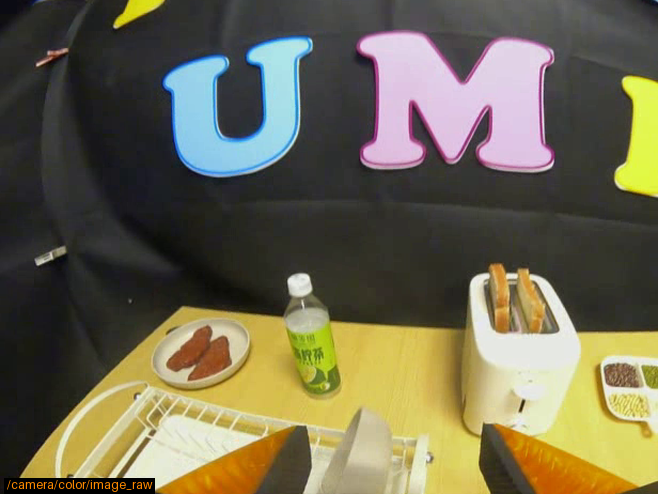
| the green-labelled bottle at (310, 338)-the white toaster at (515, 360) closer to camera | The white toaster |
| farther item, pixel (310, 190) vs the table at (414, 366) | Pixel (310, 190) |
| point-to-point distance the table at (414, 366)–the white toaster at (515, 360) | 24 cm |
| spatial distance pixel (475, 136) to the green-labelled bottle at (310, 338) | 44 cm |
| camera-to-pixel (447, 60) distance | 48 cm |
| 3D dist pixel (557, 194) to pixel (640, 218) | 22 cm |
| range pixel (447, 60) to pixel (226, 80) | 39 cm |
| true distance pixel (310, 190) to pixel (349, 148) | 11 cm |
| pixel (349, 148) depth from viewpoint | 58 cm |
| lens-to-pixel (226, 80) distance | 57 cm |
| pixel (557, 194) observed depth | 53 cm |
